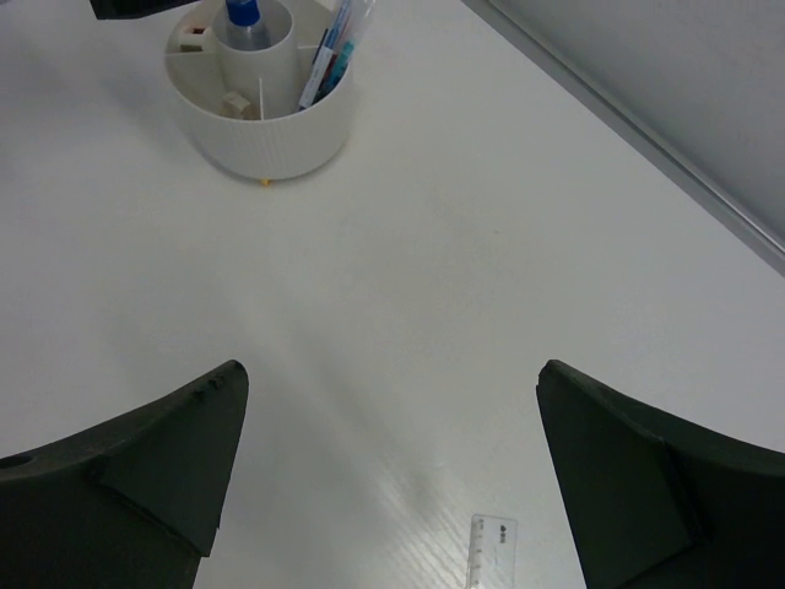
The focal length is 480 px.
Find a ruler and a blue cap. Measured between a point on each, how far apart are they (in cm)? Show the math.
Ruler: pixel (494, 534), depth ≈ 34.6 cm
Blue cap: pixel (247, 19), depth ≈ 35.0 cm
Offset across the image ≈ 41.6 cm
Depth offset = 35.0 − 34.6 = 0.4 cm
Straight-line distance = √(offset across the image² + depth offset²) = √(41.6² + 0.4²) = 41.6 cm
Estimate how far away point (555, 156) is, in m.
0.477
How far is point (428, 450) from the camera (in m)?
0.365
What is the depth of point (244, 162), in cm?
40.5
